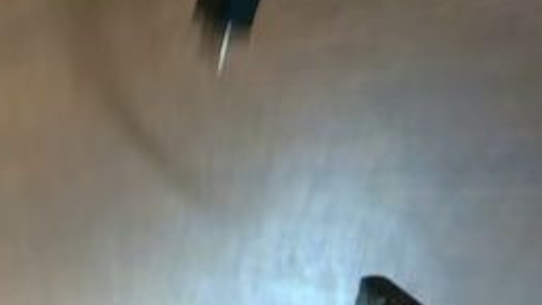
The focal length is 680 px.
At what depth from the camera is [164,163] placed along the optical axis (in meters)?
0.209

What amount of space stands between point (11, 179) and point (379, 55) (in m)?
0.206

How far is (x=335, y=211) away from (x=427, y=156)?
0.030 meters

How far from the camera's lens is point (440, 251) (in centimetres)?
15.2

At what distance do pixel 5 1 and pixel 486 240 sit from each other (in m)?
0.196

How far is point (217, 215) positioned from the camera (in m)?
0.199

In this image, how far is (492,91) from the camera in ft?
0.435

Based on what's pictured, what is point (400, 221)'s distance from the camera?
0.156 m

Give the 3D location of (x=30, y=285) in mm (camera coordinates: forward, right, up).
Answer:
(312, -112, -62)

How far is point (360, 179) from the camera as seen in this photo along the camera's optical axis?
0.160 m

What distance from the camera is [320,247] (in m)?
0.175

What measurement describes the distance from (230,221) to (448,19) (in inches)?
3.48

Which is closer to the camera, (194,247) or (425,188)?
(425,188)

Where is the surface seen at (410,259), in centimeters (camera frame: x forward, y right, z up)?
(15.7, 2.9, -2.2)

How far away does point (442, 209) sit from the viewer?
0.486 ft

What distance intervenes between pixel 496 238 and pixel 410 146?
23mm

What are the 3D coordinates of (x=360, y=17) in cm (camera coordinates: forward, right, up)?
(14.6, 1.8, 2.8)

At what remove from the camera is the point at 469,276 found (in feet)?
0.488
